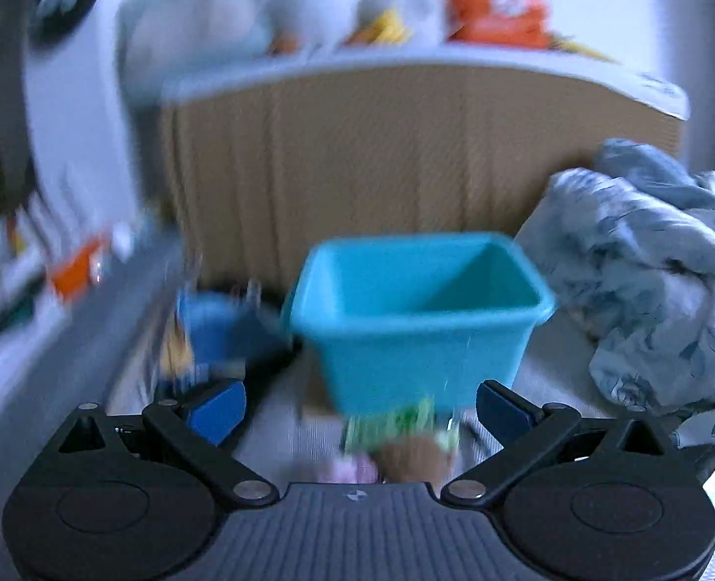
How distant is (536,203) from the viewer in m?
0.62

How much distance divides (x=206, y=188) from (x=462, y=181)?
0.45 metres

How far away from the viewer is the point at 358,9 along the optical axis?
0.54 metres

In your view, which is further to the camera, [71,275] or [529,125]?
[529,125]

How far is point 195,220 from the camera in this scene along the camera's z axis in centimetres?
60.7

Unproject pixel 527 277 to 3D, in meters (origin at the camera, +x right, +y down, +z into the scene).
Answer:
(0.185, -0.014, 0.370)

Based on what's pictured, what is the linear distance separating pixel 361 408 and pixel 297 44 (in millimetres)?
575

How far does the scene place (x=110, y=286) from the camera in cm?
42.7

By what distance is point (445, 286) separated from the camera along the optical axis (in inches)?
18.98

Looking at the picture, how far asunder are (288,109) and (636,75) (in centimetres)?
74.7

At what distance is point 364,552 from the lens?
1.75 inches

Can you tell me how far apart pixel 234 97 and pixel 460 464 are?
61.4cm

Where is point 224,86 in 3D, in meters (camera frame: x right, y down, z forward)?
(-0.220, -0.336, 0.512)

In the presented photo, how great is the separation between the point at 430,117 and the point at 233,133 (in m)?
0.33

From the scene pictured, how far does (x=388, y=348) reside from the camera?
0.34 m

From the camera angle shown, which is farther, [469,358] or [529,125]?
[529,125]

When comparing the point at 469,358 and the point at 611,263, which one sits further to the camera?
the point at 611,263

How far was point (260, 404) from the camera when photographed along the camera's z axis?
1.455 ft

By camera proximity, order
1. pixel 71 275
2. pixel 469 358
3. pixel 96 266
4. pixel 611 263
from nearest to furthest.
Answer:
pixel 469 358
pixel 611 263
pixel 71 275
pixel 96 266

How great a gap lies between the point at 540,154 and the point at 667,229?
1.062 ft

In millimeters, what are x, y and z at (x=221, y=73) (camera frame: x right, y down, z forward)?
(-226, -361, 504)

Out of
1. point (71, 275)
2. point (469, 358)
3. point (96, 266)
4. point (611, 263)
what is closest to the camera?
point (469, 358)

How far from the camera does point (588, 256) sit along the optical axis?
0.46 metres
